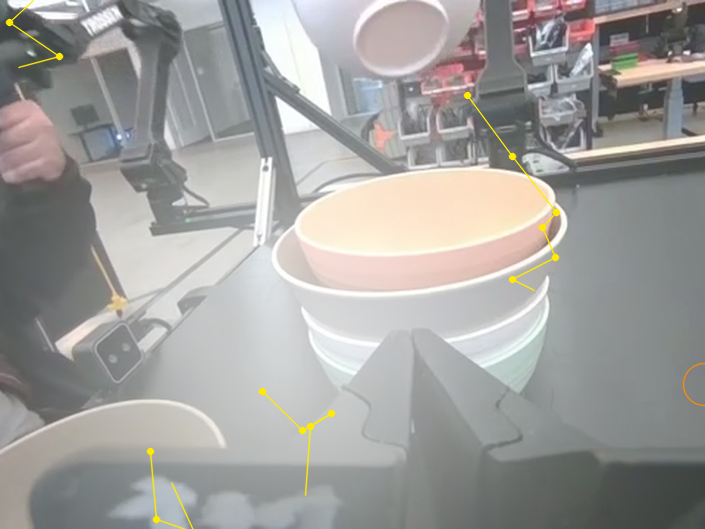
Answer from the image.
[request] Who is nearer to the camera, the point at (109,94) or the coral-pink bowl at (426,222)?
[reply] the coral-pink bowl at (426,222)
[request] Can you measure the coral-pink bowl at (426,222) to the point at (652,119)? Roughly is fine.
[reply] ~151 in
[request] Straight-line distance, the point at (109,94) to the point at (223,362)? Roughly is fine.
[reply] ~197 in
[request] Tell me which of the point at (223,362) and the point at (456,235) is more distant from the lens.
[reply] the point at (223,362)
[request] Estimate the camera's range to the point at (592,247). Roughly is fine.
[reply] ~19 in
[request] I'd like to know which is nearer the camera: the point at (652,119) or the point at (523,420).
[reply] the point at (523,420)
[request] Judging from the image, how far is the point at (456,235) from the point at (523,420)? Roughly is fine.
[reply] ~10 in
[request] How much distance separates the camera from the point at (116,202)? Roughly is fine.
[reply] ~201 in
